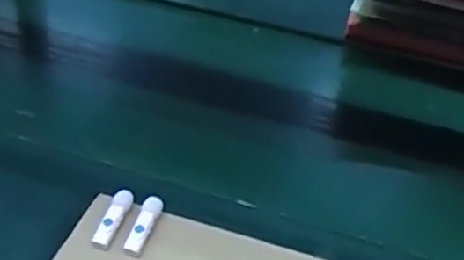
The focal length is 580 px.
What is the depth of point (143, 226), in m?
0.578
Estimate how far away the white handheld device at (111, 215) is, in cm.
58.6
